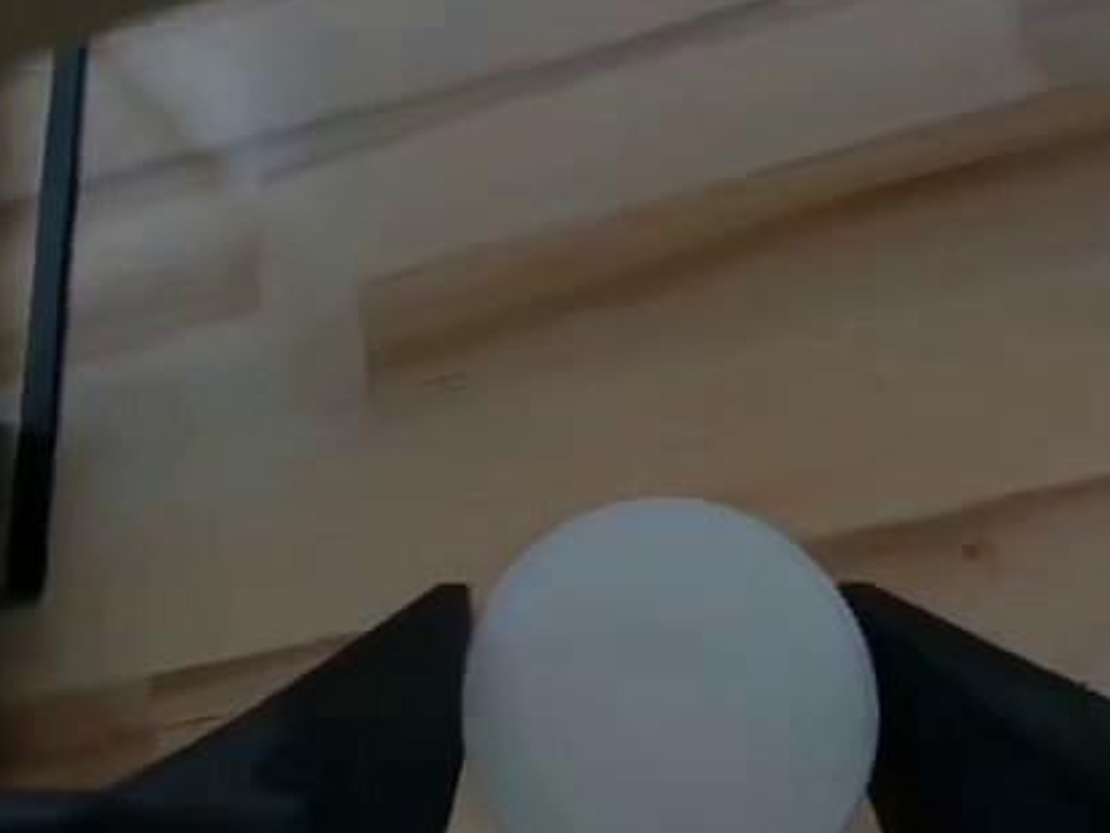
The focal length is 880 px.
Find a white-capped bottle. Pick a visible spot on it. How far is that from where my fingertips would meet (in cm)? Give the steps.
Where the fingertips would meet: pixel (660, 629), depth ≈ 11.0 cm
White-capped bottle: pixel (669, 707), depth ≈ 9.1 cm
Ahead = object depth − fingertip depth = 9.1 − 11.0 = -1.9 cm
Right of the fingertips ≈ -0.1 cm
Down from the fingertips ≈ 0.5 cm
Total distance = √(ahead² + right² + down²) = √((-1.9)² + (-0.1)² + 0.5²) = 2.0 cm
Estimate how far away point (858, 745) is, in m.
0.09
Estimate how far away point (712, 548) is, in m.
0.10
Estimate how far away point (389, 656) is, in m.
0.08
